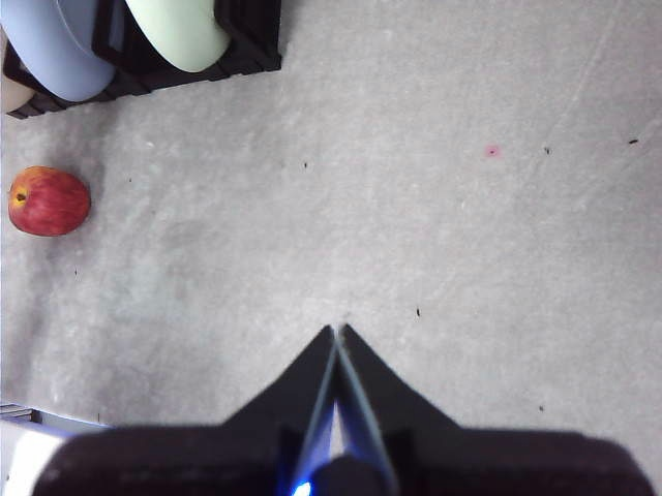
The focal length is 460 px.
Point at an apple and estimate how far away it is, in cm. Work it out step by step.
Pixel: (48, 202)
Opposite edges: (49, 167), (49, 236)
Apparent span = 236 − 167 = 69 px
Actual span ≈ 7.1 cm
Depth = focal length × actual span / apparent span = 460 × 7.1 / 69 = 47.3 cm
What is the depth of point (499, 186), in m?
0.34
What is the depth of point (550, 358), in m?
0.32
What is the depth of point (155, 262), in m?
0.47
